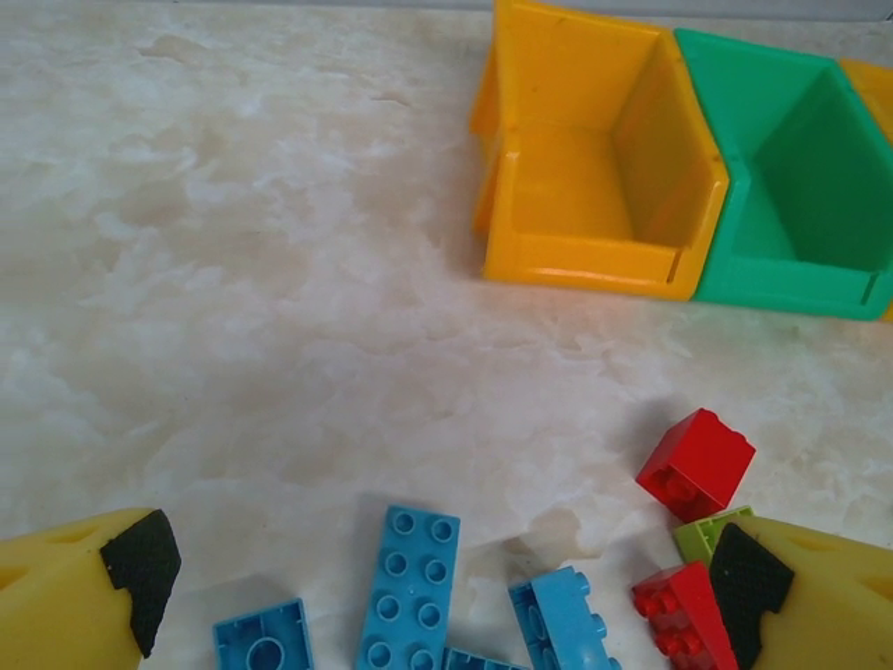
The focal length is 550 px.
**Question:** Dragging the mouse pointer from the blue lego at 408,613 to the blue brick at 268,638 in this image, which way would it move, left or right?
**Answer:** Left.

**Question:** If the image is rotated 180 degrees, which side of the blue lego at 408,613 does the blue brick at 268,638 end up on: right or left?
**Answer:** Right.

